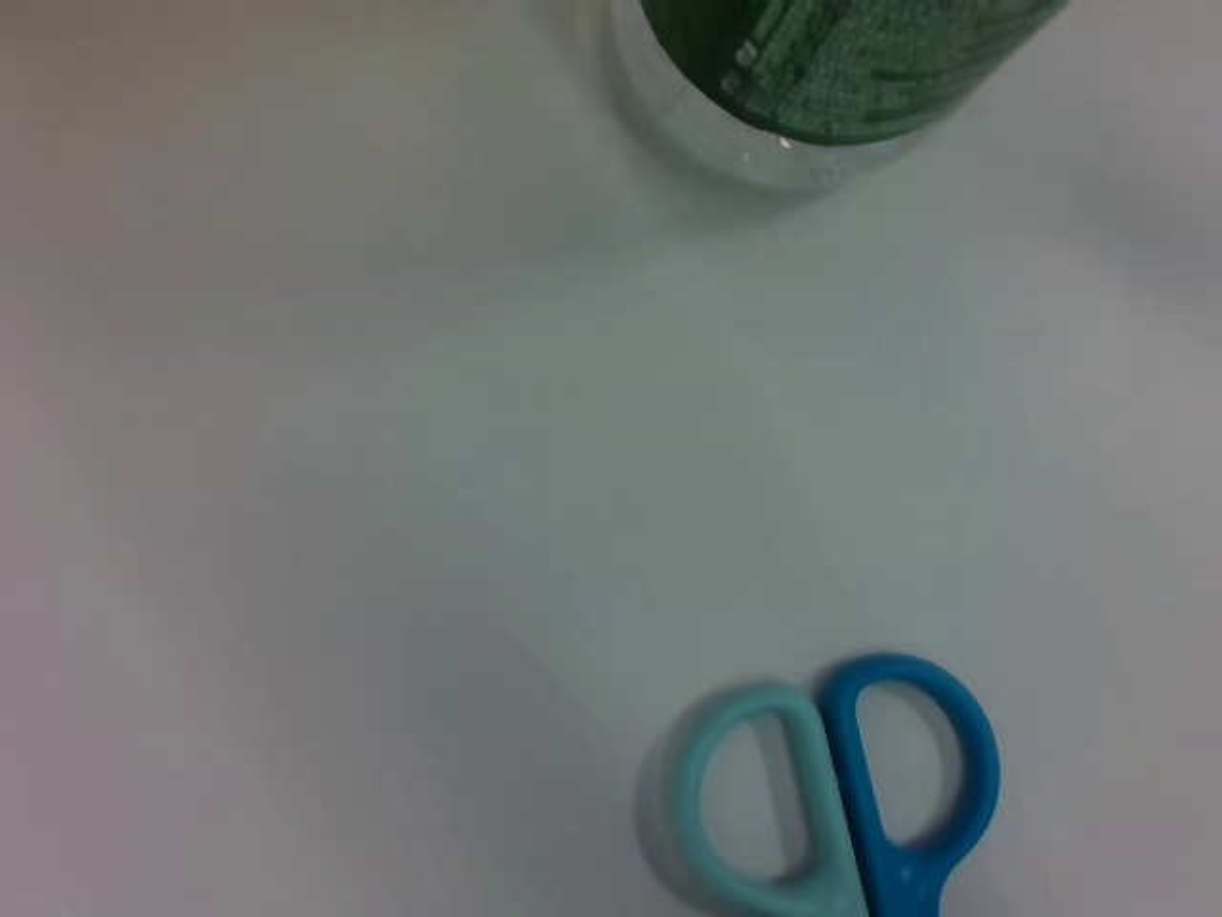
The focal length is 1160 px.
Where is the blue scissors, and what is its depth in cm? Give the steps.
Pixel: (860, 877)
Edges: (671, 786), (999, 786)
Size in the image = 999 - 671 = 328 px
Real size ≈ 5.3 cm
Distance from the camera = focal length · real size / size in the image = 1160 · 5.3 / 328 = 18.7 cm
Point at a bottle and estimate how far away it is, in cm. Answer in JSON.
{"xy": [787, 94], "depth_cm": 15.5}
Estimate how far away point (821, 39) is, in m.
0.141
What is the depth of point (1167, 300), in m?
0.202
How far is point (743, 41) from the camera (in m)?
0.149
